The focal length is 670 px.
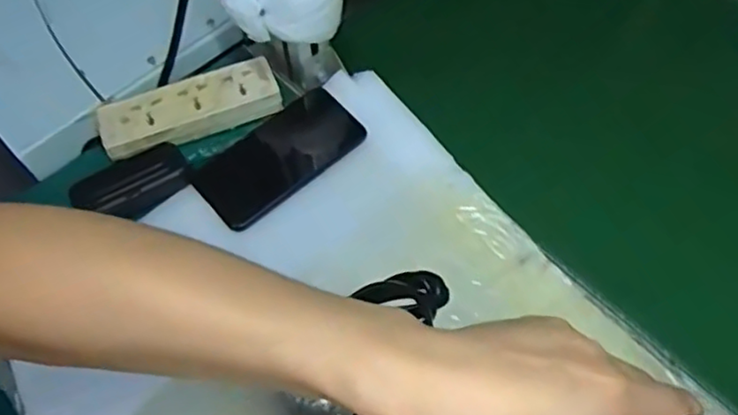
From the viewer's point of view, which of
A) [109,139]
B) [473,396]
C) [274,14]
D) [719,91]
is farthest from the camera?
[719,91]

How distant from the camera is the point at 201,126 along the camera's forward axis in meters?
0.643

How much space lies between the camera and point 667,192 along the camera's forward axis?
75.2 cm

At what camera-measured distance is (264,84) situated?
654 mm

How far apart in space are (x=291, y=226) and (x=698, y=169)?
18.03 inches

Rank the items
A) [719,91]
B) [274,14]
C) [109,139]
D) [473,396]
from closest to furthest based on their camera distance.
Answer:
1. [473,396]
2. [274,14]
3. [109,139]
4. [719,91]

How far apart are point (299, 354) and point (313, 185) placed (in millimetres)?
340

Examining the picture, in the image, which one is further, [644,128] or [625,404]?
[644,128]

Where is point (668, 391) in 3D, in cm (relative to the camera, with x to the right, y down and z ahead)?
(14.4, 8.9, 32.2)

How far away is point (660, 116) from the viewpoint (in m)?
0.737

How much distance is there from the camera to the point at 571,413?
0.283m

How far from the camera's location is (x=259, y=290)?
300mm

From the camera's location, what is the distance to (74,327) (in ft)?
0.970

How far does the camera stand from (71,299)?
0.292 metres

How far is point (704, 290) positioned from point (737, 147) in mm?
160

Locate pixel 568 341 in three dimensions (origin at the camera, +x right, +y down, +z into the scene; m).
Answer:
(0.093, 0.062, 0.311)

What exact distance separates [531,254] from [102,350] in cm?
38.7

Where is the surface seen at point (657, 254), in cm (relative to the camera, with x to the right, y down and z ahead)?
(32.8, 5.4, 76.0)

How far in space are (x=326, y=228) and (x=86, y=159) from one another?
25.0 centimetres

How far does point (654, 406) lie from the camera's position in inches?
12.20

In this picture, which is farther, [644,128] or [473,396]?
[644,128]

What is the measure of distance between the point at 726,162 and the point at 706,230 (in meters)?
0.077
